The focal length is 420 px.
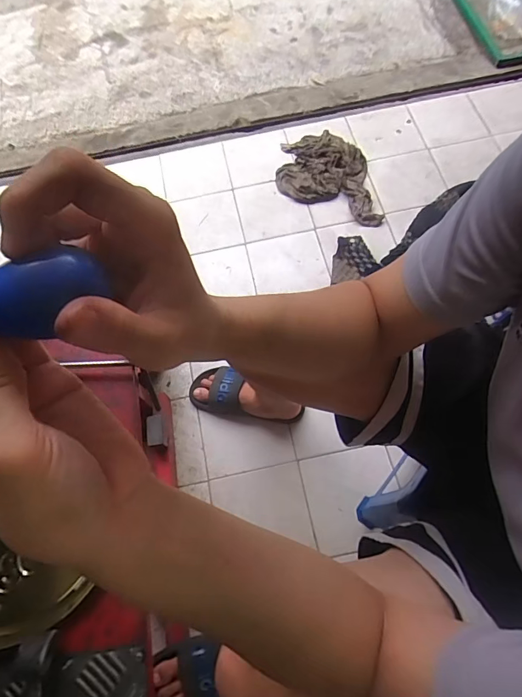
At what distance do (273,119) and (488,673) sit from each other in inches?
54.15

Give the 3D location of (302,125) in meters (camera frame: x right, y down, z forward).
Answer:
(0.121, -0.652, 1.227)

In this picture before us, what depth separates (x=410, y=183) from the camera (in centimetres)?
113.5

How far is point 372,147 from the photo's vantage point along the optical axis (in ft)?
3.877

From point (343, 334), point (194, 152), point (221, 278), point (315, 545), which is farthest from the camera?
point (194, 152)

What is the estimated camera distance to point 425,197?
1.103 m

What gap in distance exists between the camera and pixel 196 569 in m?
0.217

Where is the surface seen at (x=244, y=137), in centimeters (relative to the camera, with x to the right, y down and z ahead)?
(-4.8, -62.4, 123.9)

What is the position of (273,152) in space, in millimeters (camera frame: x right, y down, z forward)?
(37, -558, 1192)

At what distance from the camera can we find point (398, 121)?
1.196m

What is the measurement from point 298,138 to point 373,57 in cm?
44.8

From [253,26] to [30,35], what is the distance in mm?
828

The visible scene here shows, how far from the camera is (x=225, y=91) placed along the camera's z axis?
1.386m

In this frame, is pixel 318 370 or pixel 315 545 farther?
pixel 315 545

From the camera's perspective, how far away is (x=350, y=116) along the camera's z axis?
1238mm

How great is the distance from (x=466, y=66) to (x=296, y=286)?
91.0 cm

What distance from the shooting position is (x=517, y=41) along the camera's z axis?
1.322 metres

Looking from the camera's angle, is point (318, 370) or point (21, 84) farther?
point (21, 84)

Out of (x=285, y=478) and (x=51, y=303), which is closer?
(x=51, y=303)

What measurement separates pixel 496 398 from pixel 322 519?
56.9cm

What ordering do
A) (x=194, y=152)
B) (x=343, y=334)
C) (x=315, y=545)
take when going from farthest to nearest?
(x=194, y=152)
(x=315, y=545)
(x=343, y=334)

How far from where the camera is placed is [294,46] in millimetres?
1401

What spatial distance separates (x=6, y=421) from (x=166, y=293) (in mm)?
82
